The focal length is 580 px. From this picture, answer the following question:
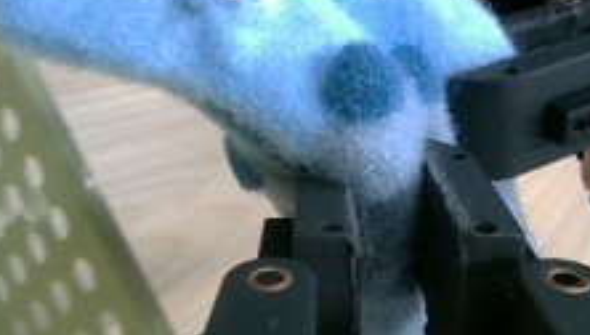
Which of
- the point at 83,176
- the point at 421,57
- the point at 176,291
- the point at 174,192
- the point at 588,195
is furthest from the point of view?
the point at 588,195

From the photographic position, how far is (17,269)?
0.564 ft

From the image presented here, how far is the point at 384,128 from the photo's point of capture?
81 mm

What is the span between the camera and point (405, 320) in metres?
0.086

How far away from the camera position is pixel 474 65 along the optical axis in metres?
0.116

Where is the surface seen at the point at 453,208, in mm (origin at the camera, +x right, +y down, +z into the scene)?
(20, 5, 72)

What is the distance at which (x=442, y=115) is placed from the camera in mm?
115

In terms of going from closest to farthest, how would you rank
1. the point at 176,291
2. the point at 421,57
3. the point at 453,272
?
1. the point at 453,272
2. the point at 421,57
3. the point at 176,291

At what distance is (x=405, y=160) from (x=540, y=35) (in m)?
0.065

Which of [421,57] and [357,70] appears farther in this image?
[421,57]

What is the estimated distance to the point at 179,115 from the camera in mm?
286

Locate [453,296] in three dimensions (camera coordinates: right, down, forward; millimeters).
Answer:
(19, 16, 70)

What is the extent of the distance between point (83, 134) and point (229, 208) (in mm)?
73

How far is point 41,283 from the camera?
0.542 ft

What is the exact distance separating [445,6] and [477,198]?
2.14 inches

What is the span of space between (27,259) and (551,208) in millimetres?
426

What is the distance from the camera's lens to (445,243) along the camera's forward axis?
73mm

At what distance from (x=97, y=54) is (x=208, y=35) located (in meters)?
0.015

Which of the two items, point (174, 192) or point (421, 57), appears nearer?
point (421, 57)

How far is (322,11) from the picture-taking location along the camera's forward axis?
0.281 ft

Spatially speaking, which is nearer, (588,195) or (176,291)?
(176,291)

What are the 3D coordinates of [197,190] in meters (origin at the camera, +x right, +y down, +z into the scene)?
(-0.044, 0.010, 0.272)

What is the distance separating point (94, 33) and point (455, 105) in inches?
2.76
